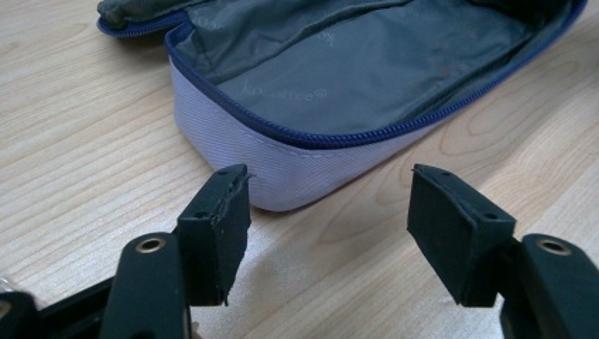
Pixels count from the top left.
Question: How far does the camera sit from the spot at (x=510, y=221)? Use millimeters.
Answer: 63 mm from the camera.

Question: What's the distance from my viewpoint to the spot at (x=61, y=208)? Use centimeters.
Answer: 13.0 cm, roughly.

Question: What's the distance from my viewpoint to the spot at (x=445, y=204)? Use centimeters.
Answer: Around 7.6 cm.

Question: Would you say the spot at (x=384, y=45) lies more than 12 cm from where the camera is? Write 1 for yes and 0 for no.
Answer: 1

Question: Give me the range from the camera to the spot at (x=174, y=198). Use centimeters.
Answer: Depth: 13.4 cm.

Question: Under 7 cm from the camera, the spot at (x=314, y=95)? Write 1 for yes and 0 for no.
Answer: 0

